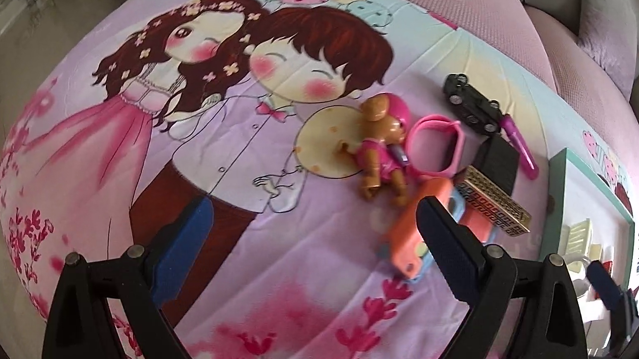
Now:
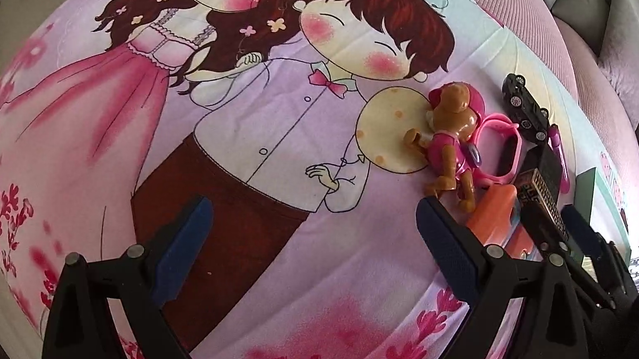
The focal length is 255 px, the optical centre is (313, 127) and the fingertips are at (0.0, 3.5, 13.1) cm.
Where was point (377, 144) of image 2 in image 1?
[314, 156]
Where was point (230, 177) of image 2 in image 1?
[198, 190]
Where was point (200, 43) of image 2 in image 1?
[174, 91]
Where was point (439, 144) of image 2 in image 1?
[363, 150]
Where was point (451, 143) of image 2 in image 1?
[373, 148]
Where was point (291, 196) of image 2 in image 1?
[243, 201]
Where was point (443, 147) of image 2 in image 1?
[366, 152]
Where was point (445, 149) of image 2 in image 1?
[367, 154]
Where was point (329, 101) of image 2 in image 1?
[272, 125]
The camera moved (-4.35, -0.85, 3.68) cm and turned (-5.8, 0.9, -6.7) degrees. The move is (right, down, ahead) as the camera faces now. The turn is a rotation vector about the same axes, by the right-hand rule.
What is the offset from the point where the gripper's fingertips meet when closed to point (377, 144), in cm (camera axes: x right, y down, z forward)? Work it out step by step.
In image 1: (314, 156)
Lens distortion: small
Corrected for the turn = (314, 156) rotated by (5.8, -0.9, 6.7) degrees = (308, 130)
Disparity in x = 308 − 377 = -69 px
Pixels from centre = 308 − 313 = -5 px
Depth = (focal length × move right − pixels from centre × move ahead) ÷ disparity = (255 × (-4.35) − (-5) × 3.68) ÷ (-69) = (-1109.25 − (-18.4)) ÷ (-69) = -1090.85 ÷ (-69) = 15.8 cm
Right of the camera = (x − centre x) × depth ÷ focal length = (377 − 313) × 15.8 ÷ 255 = 4.0 cm
Down from the camera = (y − centre y) × depth ÷ focal length = (144 − 127) × 15.8 ÷ 255 = 1.1 cm
From the fingertips = (right, down, depth) − fingertips = (4.0, 1.1, 15.8) − (0.0, 3.5, 13.1) = (4.0, -2.4, 2.7) cm
Would closing now pinch that exact spot? no
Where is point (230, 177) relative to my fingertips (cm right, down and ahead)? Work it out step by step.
In image 1: (198, 190)
Lens distortion: too large to triangulate
Depth by eye ≈ 12.8 cm
Right of the camera ≈ -4.4 cm
Down from the camera ≈ 2.6 cm
From the fingertips = (right, down, depth) − fingertips = (-4.4, 2.6, 12.8) − (0.0, 3.5, 13.1) = (-4.4, -0.9, -0.3) cm
Would closing now pinch that exact spot? maybe
